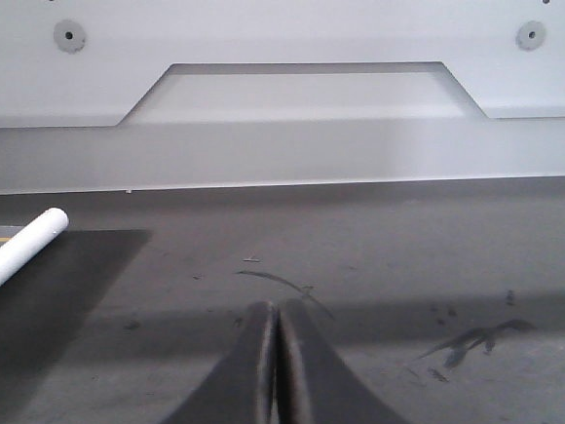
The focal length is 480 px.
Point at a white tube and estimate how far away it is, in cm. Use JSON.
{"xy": [18, 248], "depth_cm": 59.4}
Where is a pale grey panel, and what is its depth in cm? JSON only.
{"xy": [267, 33], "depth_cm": 88.9}
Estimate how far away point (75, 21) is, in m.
0.85
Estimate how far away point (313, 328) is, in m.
0.10
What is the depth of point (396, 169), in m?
1.02
